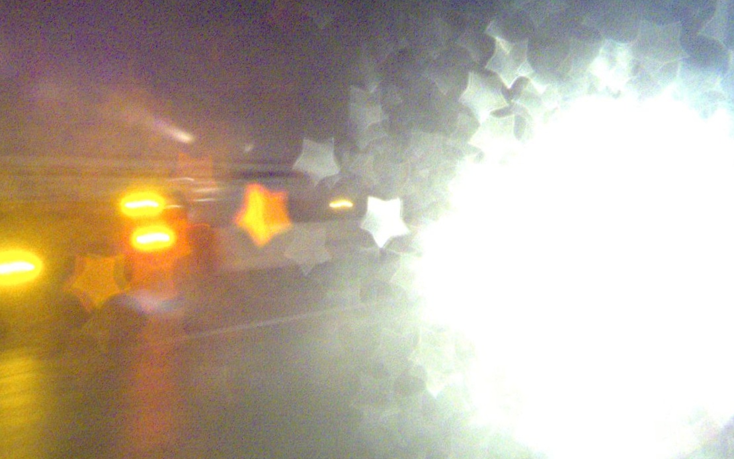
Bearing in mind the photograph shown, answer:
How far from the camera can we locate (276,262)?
8012mm

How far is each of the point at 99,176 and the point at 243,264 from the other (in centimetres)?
209

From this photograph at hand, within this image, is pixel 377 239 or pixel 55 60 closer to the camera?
pixel 55 60

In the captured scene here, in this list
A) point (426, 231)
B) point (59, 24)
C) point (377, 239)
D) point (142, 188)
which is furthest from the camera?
point (426, 231)

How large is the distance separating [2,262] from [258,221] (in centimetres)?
285

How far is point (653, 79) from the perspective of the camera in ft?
50.8

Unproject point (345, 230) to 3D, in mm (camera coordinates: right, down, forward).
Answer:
(-300, 7, 8799)

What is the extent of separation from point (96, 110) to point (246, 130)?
1.82 m

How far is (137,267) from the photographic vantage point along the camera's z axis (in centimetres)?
691

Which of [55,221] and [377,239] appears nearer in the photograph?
[55,221]

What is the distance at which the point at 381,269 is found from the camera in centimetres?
960

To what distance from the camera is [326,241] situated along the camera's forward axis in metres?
8.59

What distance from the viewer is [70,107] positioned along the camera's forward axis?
6.01m

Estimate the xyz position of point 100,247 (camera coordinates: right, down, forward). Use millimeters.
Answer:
(-2624, 175, 6301)

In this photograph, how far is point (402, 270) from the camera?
977 centimetres

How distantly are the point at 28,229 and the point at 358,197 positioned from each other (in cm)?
438

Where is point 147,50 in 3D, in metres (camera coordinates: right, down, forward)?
(-2.30, -1.79, 6.55)

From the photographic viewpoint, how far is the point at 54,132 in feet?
19.5

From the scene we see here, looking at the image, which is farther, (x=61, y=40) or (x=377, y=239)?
(x=377, y=239)

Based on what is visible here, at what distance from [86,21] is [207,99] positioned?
60.7 inches

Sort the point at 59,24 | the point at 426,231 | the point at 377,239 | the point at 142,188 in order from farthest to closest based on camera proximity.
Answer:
the point at 426,231 > the point at 377,239 > the point at 142,188 > the point at 59,24

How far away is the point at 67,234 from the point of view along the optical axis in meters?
6.18

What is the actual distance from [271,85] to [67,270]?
10.3ft
